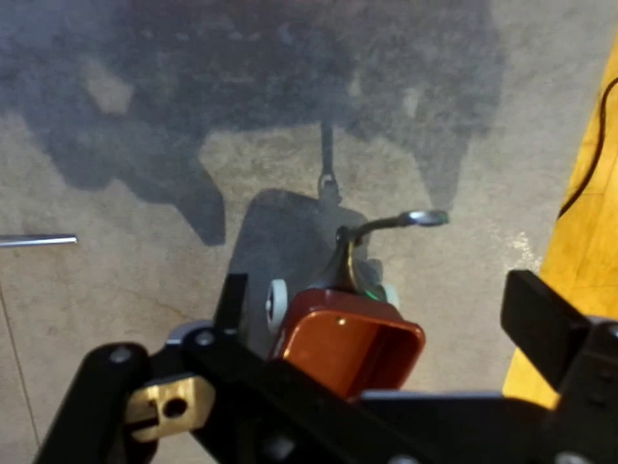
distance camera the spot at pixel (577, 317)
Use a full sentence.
As far as I can tell, the spot at pixel (577, 317) is 13.0 centimetres from the camera.
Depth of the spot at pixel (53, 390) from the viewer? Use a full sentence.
The range from the camera to the spot at pixel (53, 390) is 19.4 centimetres.
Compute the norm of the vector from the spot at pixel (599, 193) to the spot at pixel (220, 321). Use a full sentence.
The vector from the spot at pixel (599, 193) to the spot at pixel (220, 321) has a length of 119.4 centimetres.
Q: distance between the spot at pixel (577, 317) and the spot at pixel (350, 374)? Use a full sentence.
distance from the spot at pixel (577, 317) to the spot at pixel (350, 374) is roughly 8.5 centimetres
